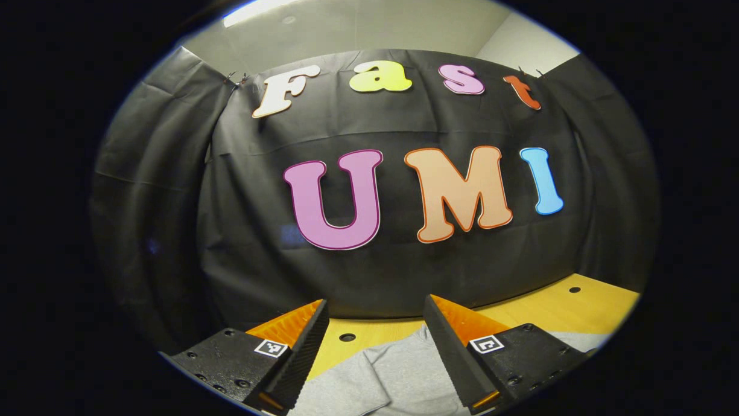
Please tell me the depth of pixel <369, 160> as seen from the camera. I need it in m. I'd estimate 0.569 m.
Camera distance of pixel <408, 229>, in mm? Roughly 560 mm.
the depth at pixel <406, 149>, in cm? I'd say 56.8 cm.
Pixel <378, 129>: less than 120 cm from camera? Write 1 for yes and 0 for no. 1
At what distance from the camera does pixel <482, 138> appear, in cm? That's 54.6 cm.
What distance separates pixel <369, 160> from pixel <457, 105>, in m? Approximately 0.421 m.
